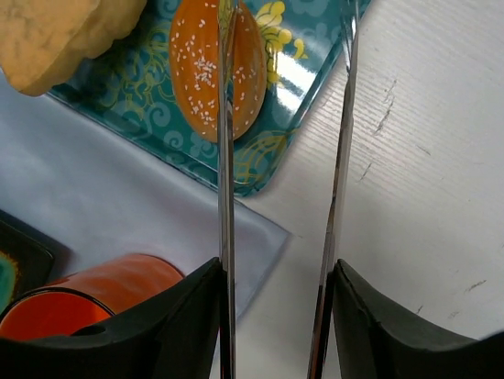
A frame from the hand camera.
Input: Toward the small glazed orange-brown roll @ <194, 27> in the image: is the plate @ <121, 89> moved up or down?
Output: up
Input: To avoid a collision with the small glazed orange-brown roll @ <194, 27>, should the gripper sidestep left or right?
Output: right
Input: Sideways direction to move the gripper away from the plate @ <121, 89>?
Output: right
